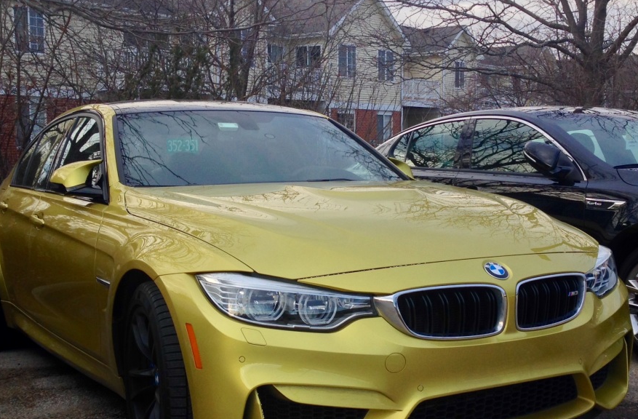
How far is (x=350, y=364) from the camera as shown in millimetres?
2681

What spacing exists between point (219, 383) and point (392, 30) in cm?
1546

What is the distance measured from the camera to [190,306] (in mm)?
2839

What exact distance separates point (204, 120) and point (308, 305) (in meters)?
2.00

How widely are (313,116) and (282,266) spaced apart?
7.69 feet

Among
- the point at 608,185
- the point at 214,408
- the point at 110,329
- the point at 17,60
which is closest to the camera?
the point at 214,408

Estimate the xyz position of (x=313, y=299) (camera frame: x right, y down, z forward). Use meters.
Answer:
(-0.02, 0.30, 2.77)

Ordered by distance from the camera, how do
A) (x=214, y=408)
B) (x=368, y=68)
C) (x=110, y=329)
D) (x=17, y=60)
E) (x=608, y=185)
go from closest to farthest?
(x=214, y=408)
(x=110, y=329)
(x=608, y=185)
(x=17, y=60)
(x=368, y=68)

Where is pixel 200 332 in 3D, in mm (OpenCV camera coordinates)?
(-395, 412, 2782)

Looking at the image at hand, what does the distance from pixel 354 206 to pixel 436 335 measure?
857 mm

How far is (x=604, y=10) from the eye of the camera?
53.0 ft

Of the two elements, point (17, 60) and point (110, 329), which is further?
point (17, 60)

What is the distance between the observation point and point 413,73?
18091mm

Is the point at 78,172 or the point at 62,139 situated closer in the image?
the point at 78,172

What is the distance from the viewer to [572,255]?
3276 mm

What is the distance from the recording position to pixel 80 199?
4.16 metres

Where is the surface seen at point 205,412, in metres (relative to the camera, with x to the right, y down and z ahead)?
(-0.38, 0.68, 2.79)

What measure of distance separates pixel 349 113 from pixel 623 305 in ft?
32.2

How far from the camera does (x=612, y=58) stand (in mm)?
15584

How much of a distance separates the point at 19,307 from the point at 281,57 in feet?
27.6

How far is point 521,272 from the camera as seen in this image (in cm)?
301

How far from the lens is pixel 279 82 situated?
1231 cm

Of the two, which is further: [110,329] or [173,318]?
[110,329]
